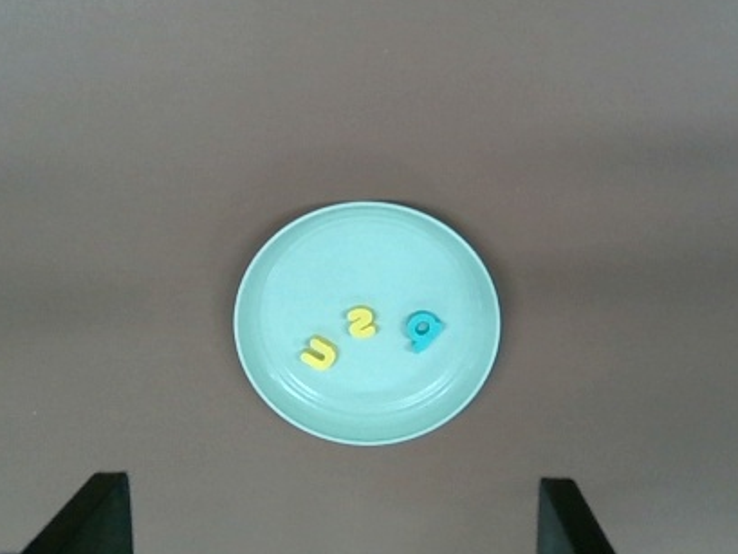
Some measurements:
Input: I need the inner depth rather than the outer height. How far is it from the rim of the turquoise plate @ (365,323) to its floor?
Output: 1.9 cm.
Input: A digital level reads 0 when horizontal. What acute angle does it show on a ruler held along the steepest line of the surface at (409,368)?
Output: 5°.
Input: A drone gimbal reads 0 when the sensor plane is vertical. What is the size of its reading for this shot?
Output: 69°.
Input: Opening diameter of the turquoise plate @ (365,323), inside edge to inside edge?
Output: 18.7 cm.
